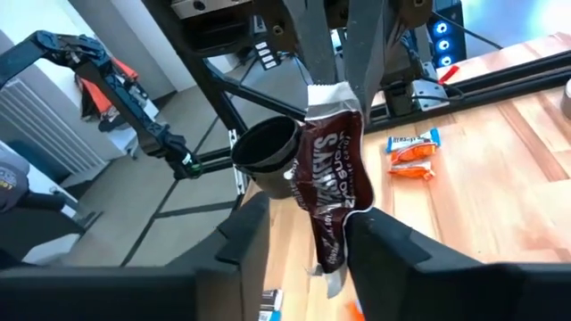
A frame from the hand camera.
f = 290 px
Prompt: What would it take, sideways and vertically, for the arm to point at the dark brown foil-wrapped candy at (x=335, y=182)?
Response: right 0.3 in; up 0.6 in

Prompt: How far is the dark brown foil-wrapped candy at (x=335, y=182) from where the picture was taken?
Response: 3.7 in

